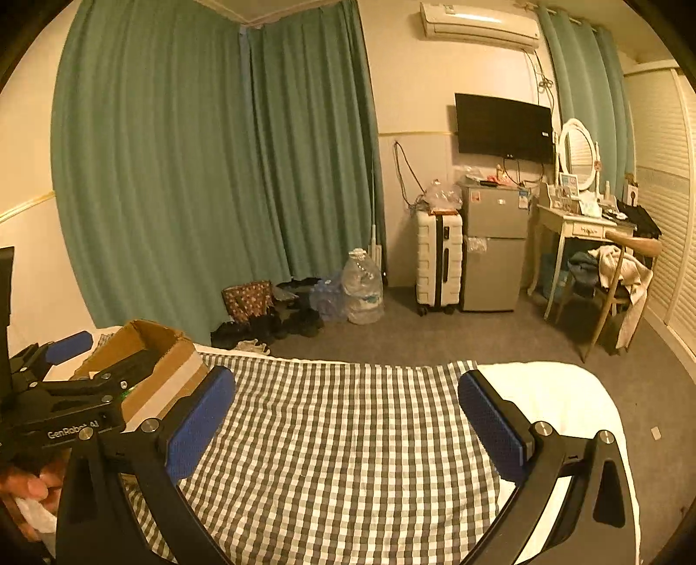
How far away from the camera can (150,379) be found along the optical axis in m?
0.28

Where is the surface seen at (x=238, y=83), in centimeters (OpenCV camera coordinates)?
(-80.8, -153.9, 140.9)

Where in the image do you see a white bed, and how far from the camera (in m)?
[557, 400], 0.317 m

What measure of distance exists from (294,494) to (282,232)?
202.2 centimetres

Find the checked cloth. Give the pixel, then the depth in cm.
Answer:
[339, 435], 35.5 cm

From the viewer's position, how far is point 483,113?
50.24 inches

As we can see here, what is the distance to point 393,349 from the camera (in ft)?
4.67

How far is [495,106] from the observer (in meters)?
1.23

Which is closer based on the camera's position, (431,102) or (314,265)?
(431,102)

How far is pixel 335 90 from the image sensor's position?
151.5 cm

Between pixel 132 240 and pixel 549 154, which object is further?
pixel 549 154

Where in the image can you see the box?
(170, 370)

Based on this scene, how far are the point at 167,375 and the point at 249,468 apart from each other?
180 mm

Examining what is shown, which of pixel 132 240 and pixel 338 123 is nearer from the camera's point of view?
pixel 132 240

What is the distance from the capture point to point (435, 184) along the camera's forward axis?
4.978 ft

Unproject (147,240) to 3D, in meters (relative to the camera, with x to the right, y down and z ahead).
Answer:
(-0.912, -0.238, 0.959)

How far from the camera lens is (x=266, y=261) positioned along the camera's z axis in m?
2.05

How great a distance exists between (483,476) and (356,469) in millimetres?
170

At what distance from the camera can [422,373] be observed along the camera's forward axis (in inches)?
17.26

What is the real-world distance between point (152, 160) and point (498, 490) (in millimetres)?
1575
